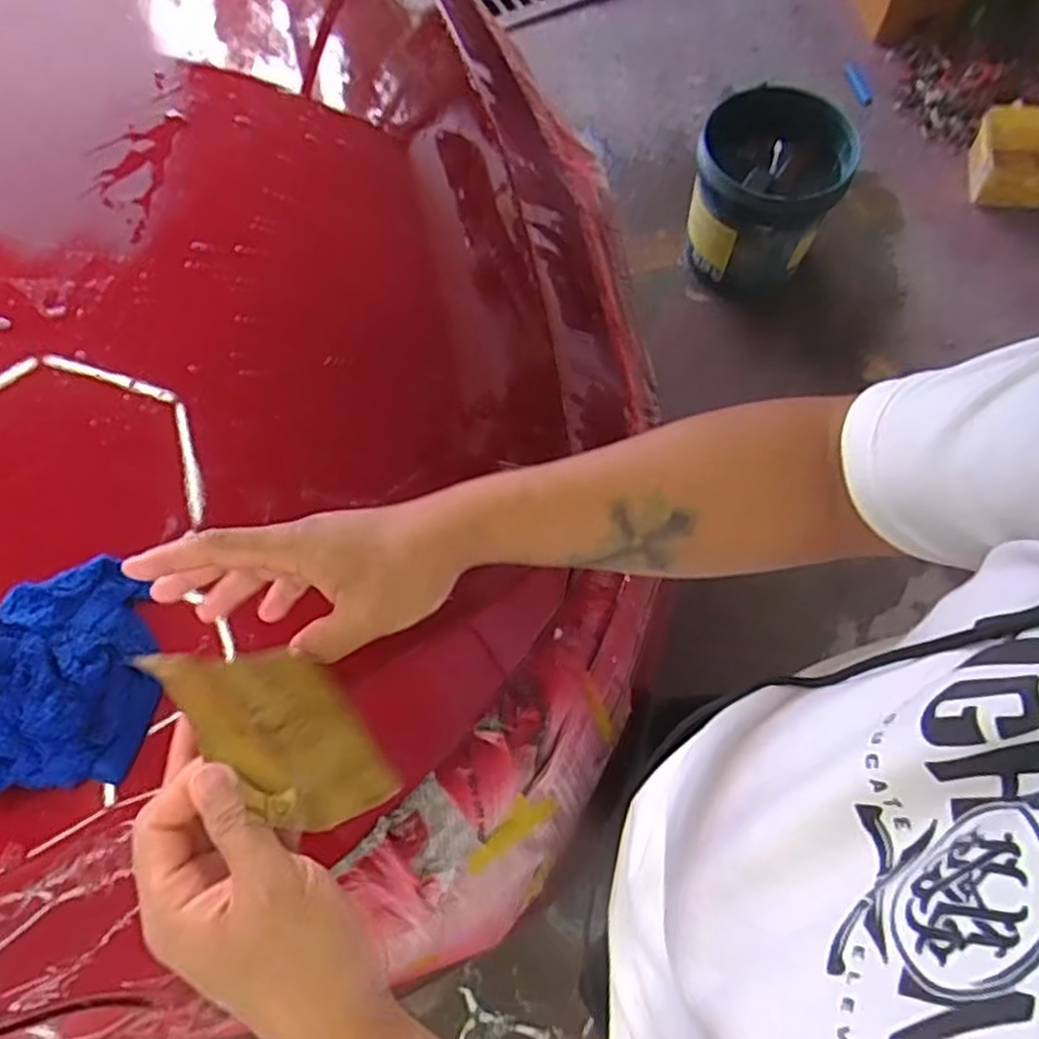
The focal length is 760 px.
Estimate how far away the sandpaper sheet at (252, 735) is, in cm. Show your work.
Opposite edges: (136, 659), (399, 789)
True size ≈ 16.0 cm
Size in the image = sqrt((399 - 136)^2 + (789 - 659)^2) = 293 px
Depth = focal length * true size / size in the image = 760 * 16.0 / 293 = 41.5 cm
